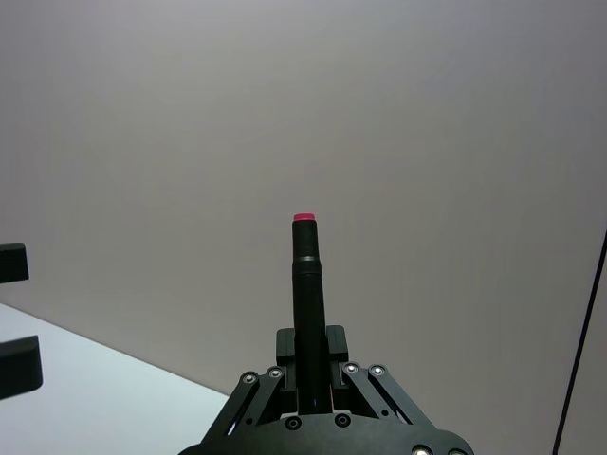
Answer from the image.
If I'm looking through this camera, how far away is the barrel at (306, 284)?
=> about 0.163 m
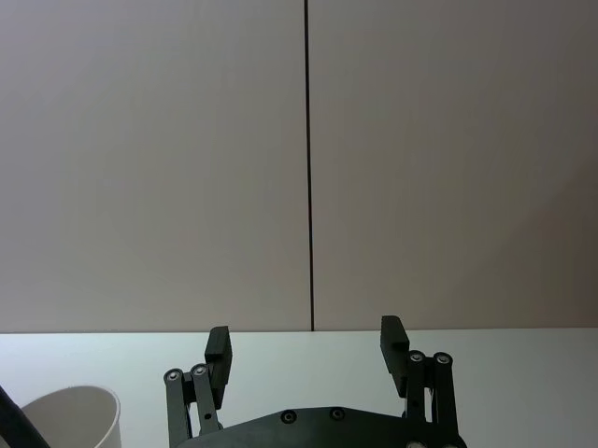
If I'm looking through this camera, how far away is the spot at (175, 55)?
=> about 0.438 m
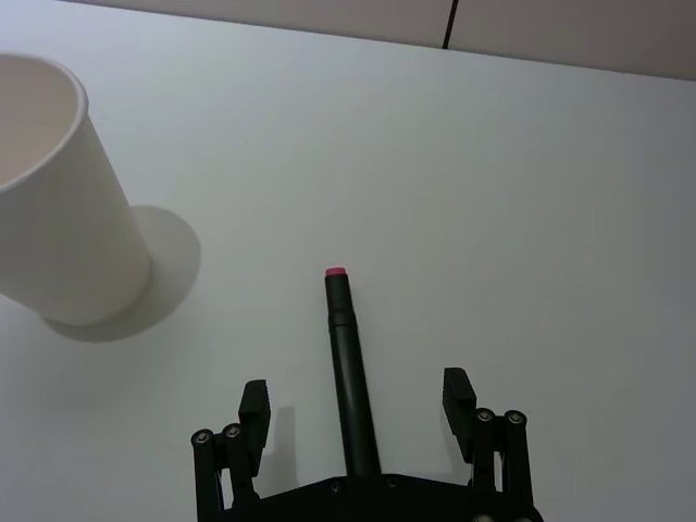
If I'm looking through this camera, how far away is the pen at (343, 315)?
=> about 0.230 m
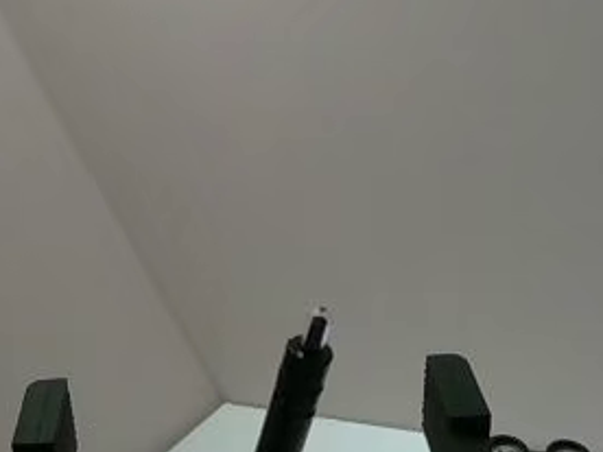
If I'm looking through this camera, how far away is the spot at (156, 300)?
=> about 1.068 m
